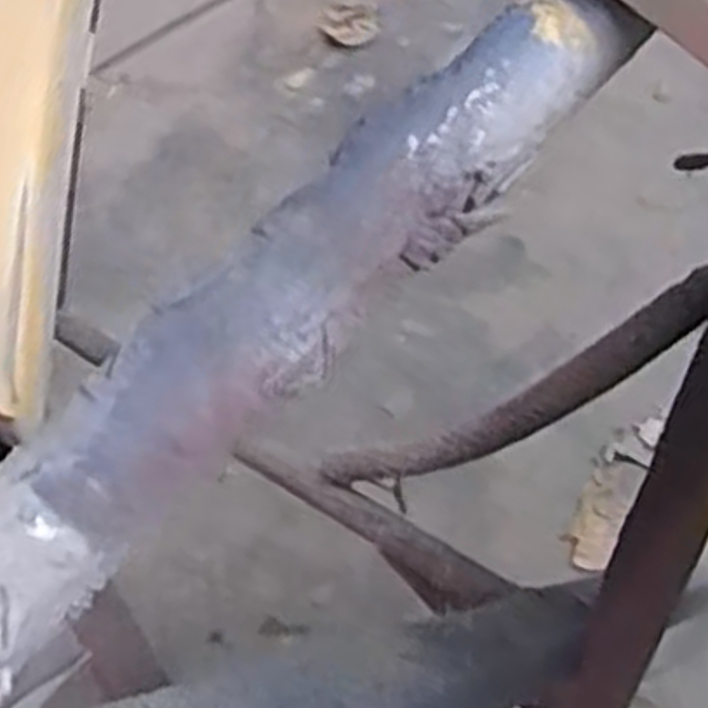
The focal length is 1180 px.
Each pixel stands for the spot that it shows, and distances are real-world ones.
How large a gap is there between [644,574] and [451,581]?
0.381 feet

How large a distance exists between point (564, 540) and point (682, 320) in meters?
0.665

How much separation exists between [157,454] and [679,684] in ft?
3.299

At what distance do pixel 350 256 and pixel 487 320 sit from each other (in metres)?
1.127

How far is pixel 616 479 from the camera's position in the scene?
3.938 feet

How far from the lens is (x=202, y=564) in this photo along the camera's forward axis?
1213 mm

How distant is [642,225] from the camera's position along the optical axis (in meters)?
1.379

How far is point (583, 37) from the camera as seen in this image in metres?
0.220

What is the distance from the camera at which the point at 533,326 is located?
1313mm

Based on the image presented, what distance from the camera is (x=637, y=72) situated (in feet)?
4.741

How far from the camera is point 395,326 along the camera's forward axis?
131.1 centimetres

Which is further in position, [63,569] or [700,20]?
[700,20]

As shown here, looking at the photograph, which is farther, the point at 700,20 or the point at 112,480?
the point at 700,20

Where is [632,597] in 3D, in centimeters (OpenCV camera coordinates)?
(14.7, 12.9, 61.6)

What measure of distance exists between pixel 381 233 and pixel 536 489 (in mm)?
1055

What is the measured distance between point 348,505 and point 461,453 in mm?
90

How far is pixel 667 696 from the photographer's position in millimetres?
1077

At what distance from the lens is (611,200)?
1397 millimetres

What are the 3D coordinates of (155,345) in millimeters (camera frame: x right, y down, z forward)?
(-32, -1, 190)

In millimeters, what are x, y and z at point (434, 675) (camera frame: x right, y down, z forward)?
(33, 132, 479)
